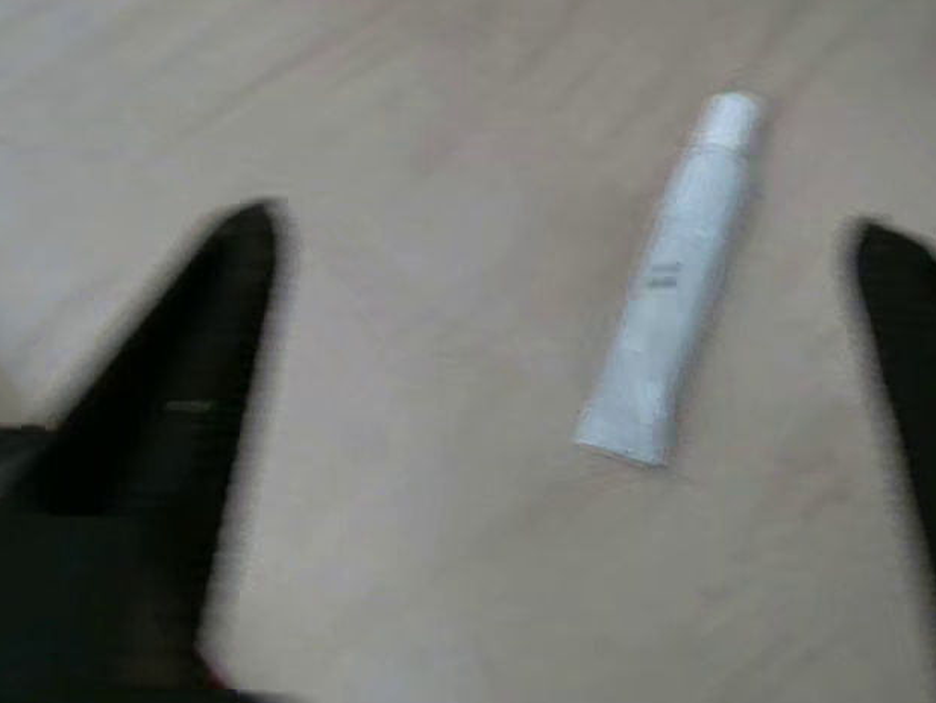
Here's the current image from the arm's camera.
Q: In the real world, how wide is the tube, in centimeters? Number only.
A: 1.6
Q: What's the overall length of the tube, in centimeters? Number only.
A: 7.4
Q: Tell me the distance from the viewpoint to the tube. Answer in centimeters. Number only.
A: 18.4
